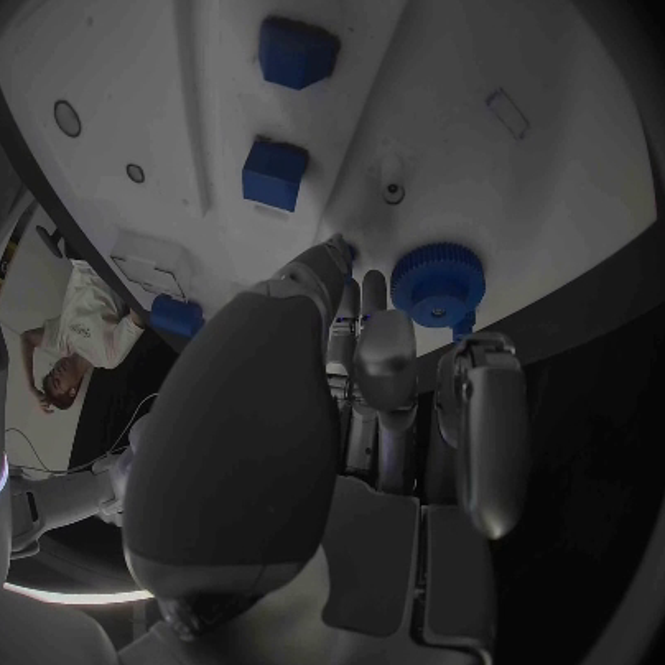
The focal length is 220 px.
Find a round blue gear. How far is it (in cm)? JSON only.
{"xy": [438, 283], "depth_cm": 11.0}
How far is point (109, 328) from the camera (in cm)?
93.1
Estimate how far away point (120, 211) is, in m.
0.128
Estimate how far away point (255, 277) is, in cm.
17.8
